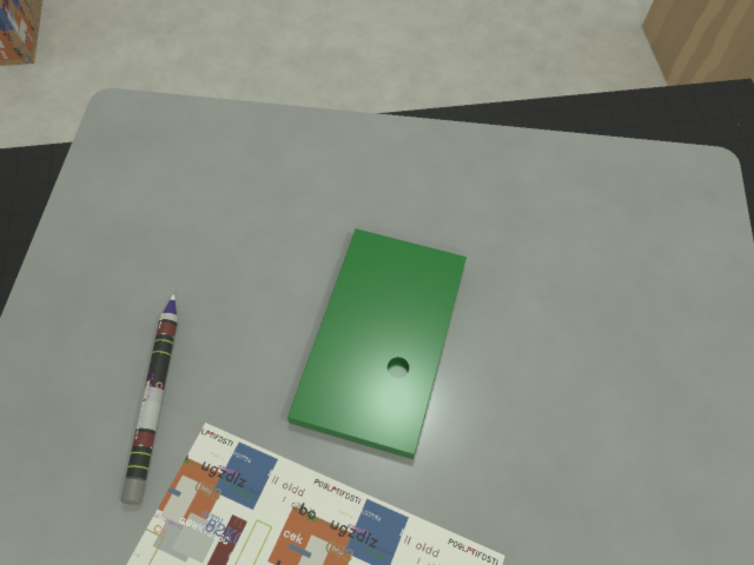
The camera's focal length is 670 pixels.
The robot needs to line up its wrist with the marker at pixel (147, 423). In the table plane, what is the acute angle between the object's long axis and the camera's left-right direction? ~87°
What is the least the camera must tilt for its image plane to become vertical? ~63°
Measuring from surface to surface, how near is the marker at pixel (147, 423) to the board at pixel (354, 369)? ~8.6 cm
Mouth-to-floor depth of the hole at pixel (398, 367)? ~1.0 cm
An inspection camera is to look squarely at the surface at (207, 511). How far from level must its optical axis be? ~90°
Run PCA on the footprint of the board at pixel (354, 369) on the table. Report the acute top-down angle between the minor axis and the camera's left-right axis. ~14°
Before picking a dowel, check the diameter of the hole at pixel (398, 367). ~1.5 cm
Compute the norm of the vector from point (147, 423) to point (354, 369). ~13.8 cm
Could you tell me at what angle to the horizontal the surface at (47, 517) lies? ~0°
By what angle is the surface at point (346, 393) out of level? ~0°
